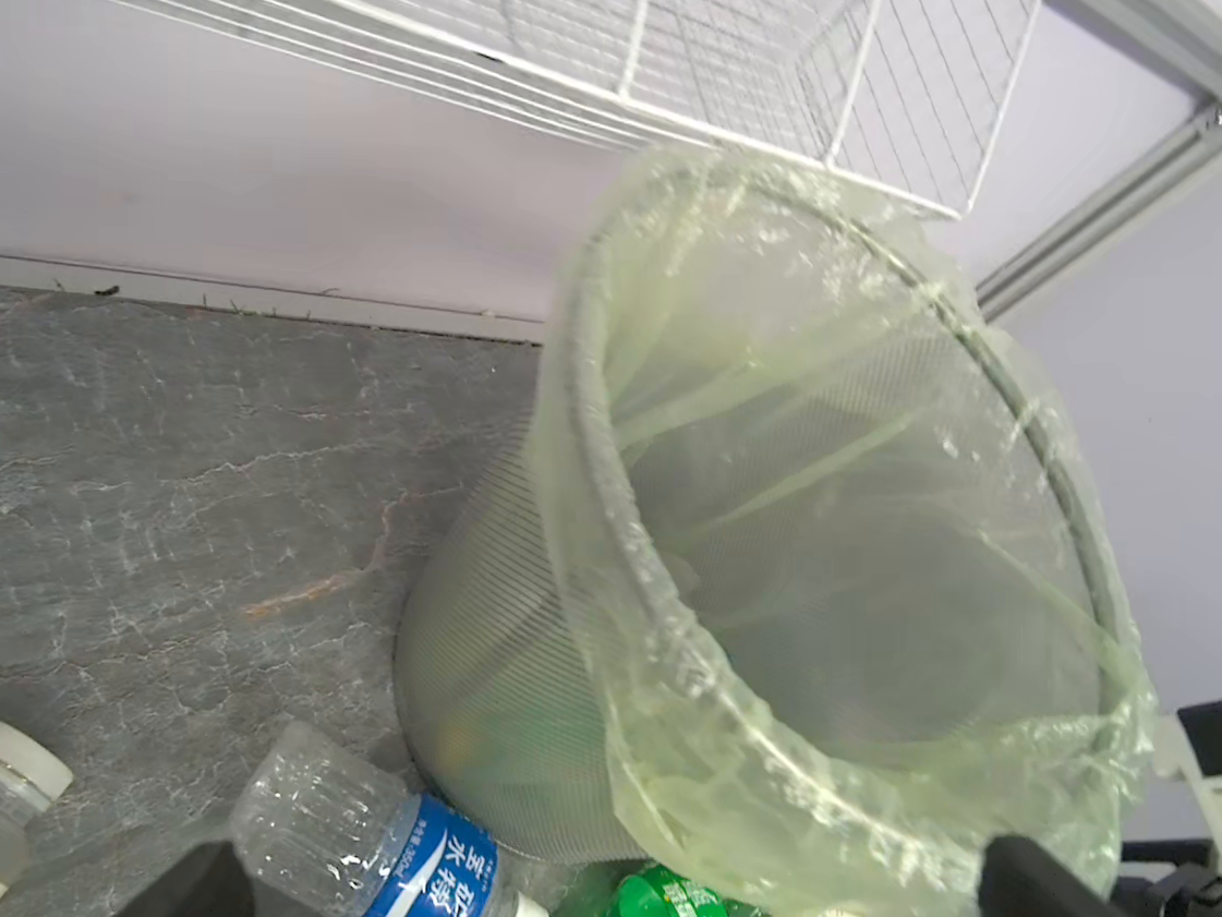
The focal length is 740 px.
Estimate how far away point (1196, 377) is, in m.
0.653
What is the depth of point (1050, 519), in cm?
33.2
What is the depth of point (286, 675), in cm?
40.6
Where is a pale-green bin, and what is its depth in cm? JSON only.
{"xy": [785, 503], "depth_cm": 42.8}
